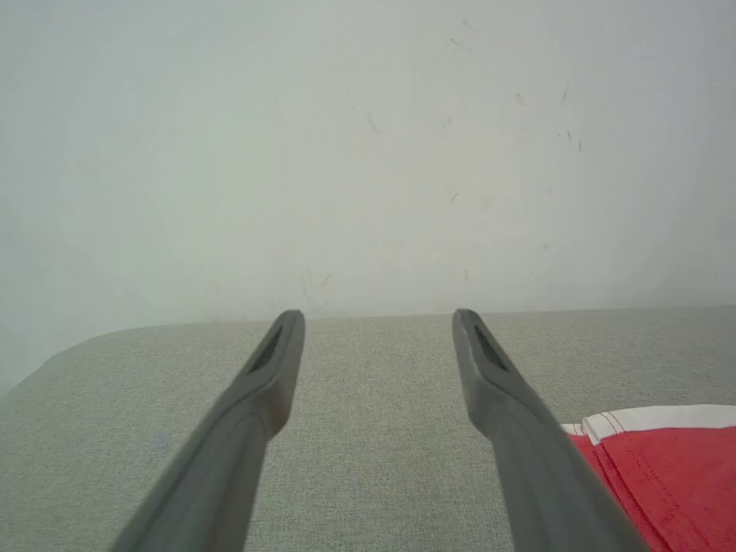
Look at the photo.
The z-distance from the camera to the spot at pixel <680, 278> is 60.0 cm.
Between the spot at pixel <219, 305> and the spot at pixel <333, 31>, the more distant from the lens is the spot at pixel <219, 305>.
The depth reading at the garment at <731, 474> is 18.8 cm.
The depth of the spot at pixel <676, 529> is 16.8 cm.
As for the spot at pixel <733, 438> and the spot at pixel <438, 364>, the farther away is the spot at pixel <438, 364>.
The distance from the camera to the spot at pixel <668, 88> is 49.0 cm.
